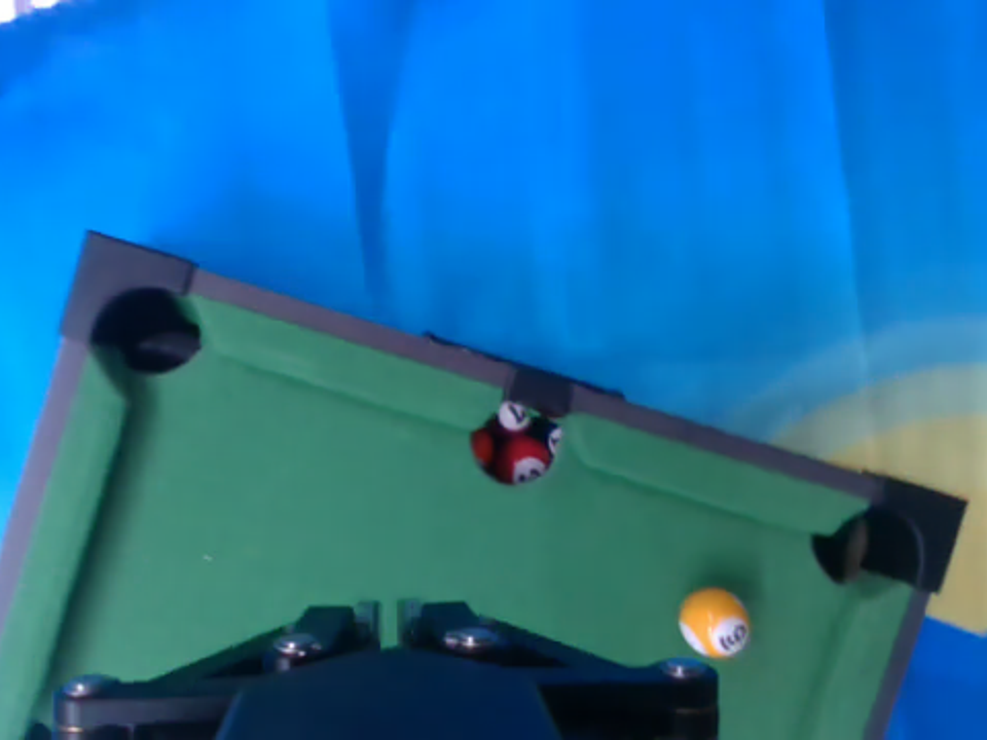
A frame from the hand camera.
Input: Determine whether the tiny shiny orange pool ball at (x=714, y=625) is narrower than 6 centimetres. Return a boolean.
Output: True
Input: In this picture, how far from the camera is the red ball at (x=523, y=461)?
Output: 39 centimetres
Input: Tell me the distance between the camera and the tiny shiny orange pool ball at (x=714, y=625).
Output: 35 centimetres
